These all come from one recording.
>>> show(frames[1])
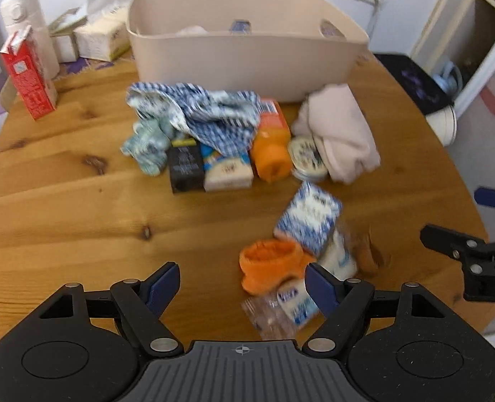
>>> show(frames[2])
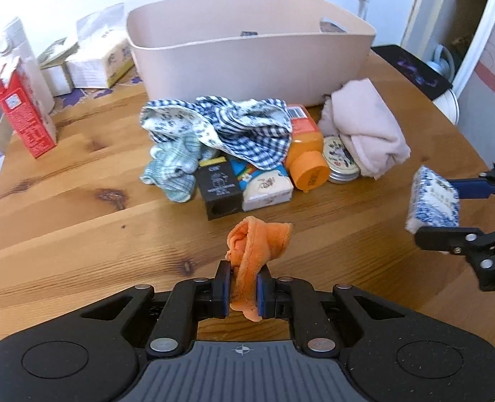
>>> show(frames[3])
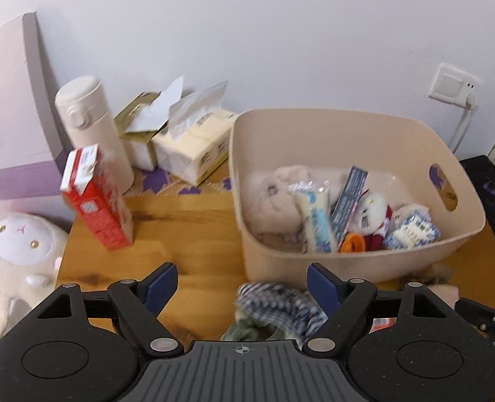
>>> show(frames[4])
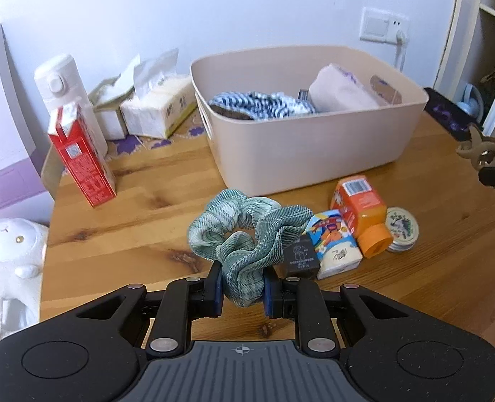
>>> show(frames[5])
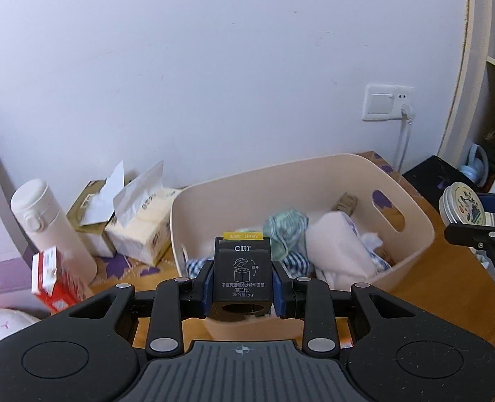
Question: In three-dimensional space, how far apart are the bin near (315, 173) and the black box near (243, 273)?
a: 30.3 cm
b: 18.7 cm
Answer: a

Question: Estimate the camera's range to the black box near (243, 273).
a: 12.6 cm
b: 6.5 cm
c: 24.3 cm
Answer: a

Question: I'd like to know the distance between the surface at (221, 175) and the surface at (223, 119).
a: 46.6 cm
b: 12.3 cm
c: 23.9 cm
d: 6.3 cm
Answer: b

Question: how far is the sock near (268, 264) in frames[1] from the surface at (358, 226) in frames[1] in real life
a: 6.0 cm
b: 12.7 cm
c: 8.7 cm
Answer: b

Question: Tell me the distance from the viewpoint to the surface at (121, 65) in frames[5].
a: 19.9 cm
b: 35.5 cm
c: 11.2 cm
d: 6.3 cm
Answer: b

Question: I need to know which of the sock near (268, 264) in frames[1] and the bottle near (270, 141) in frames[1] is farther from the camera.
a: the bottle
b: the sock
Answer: a

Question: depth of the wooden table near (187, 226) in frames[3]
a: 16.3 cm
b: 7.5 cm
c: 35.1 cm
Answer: c

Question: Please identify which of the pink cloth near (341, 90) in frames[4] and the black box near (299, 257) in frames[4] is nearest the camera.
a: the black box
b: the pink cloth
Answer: a

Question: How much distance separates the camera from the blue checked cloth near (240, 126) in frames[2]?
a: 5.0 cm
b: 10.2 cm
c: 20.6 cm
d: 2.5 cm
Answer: c

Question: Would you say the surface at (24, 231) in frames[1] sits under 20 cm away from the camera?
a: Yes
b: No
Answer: b

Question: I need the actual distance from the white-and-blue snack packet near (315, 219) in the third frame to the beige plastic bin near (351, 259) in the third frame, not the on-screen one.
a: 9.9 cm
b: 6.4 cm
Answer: a

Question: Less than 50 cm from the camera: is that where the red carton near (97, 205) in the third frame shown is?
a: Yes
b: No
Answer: a

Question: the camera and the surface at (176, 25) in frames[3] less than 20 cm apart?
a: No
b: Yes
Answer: a

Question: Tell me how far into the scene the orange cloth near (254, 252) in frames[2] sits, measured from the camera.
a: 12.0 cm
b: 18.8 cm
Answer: a

